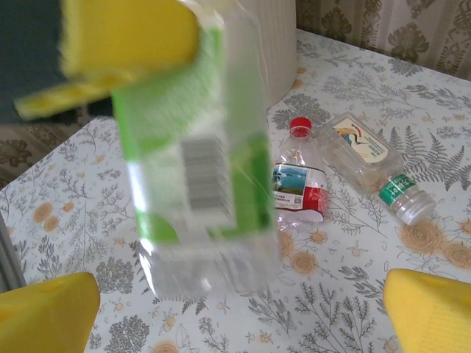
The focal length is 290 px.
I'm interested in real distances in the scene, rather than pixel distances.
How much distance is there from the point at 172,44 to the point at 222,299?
335 millimetres

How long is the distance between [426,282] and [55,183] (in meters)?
0.63

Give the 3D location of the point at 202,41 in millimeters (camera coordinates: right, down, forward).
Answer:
(-11, -42, 89)

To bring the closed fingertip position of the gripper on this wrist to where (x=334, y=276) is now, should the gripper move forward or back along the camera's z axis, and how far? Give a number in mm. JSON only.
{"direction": "forward", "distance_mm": 246}

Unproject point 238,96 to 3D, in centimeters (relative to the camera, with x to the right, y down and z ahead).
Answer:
(0.0, -2.6, 9.5)

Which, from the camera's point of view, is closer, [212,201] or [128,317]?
[212,201]

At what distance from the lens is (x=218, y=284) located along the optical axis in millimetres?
111

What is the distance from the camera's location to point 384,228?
354 millimetres

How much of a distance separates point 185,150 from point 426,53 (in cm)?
54.4

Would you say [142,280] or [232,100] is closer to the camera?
[232,100]

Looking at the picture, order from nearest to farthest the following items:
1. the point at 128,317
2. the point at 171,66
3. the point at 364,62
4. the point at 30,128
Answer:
1. the point at 171,66
2. the point at 128,317
3. the point at 364,62
4. the point at 30,128

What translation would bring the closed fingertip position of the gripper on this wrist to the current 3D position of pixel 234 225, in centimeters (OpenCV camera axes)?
(-0.2, -1.8, 0.8)

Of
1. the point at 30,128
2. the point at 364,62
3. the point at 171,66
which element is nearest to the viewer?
the point at 171,66

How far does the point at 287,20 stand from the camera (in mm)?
420

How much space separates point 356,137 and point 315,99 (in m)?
0.16

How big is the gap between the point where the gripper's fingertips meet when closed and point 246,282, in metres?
0.02

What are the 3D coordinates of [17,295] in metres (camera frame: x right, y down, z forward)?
(-0.056, 0.031, 0.073)

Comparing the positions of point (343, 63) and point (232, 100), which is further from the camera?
point (343, 63)

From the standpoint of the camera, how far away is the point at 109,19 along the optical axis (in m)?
0.07

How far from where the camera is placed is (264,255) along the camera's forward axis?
0.11m

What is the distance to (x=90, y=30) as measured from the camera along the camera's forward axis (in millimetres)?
71

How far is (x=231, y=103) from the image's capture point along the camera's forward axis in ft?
0.31

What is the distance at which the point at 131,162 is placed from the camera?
0.335 feet

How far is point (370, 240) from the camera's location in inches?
13.82

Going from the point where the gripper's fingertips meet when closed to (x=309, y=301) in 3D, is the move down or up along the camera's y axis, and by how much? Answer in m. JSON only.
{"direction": "down", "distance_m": 0.110}

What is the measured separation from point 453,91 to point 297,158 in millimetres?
277
